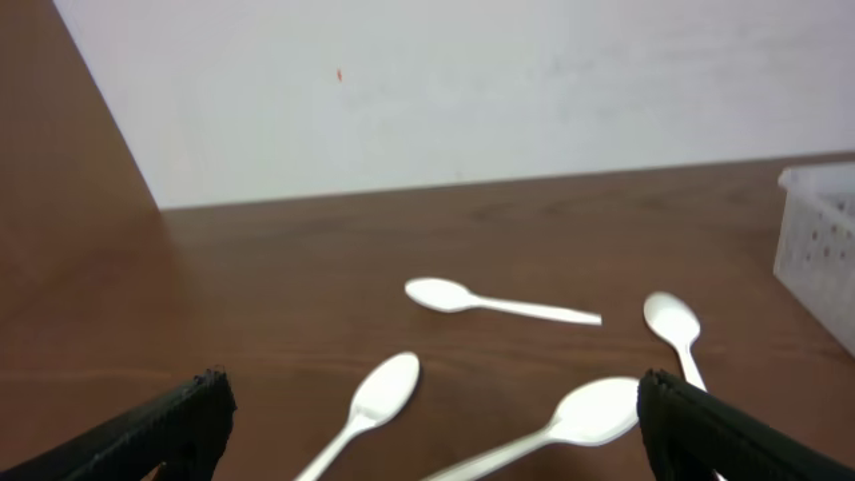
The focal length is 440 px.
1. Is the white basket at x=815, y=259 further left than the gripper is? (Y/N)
N.
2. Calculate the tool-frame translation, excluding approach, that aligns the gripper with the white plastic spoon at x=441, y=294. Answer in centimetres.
Right 1.0 cm, then down 14.2 cm.
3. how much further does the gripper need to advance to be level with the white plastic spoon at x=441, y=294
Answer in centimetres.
25.7 cm.
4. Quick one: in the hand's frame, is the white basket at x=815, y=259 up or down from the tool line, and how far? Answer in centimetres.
Down 7.3 cm.
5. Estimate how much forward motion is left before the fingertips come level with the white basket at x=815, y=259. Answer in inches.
7.8 in.
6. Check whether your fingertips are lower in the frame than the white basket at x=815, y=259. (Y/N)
Y.
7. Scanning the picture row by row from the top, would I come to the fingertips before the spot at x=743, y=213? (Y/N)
N.
